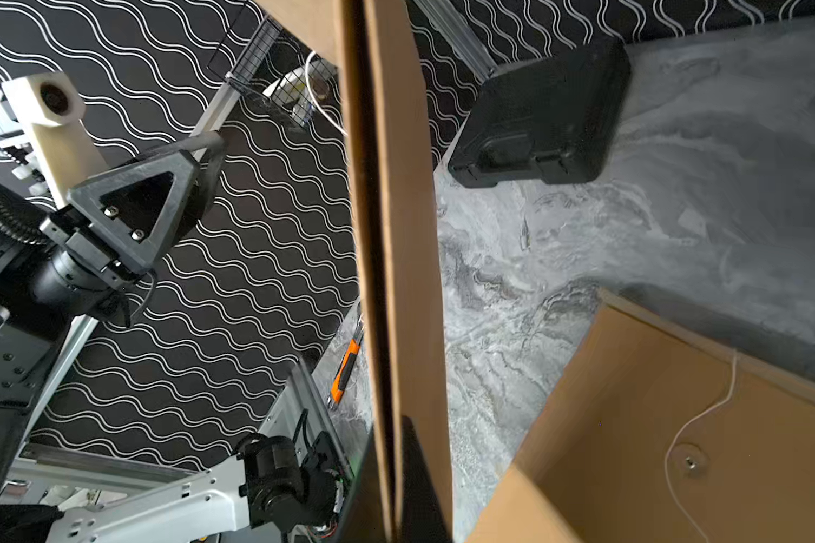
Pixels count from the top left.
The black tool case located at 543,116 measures 22.9 cm across.
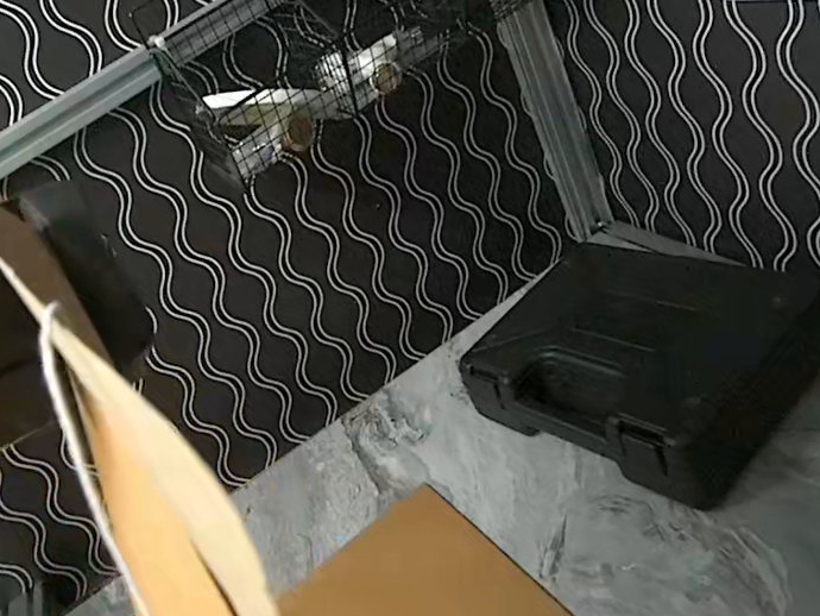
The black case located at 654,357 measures 22.9 cm across.
